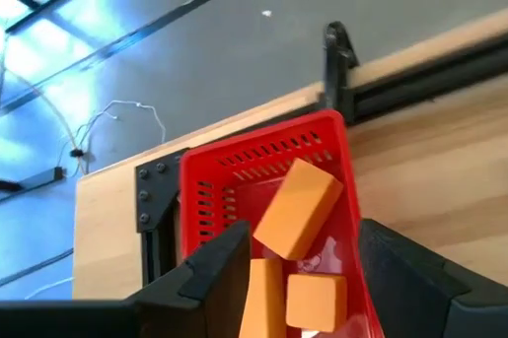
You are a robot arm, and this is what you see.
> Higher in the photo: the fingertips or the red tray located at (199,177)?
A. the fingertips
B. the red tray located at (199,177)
B. the red tray located at (199,177)
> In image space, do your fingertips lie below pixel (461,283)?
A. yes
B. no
B. no
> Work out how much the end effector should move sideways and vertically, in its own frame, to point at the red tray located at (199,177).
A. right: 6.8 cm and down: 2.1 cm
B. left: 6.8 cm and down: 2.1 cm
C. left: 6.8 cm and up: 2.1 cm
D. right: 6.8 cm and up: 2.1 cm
B. left: 6.8 cm and down: 2.1 cm
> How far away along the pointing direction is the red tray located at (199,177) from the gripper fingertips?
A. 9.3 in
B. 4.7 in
B. 4.7 in
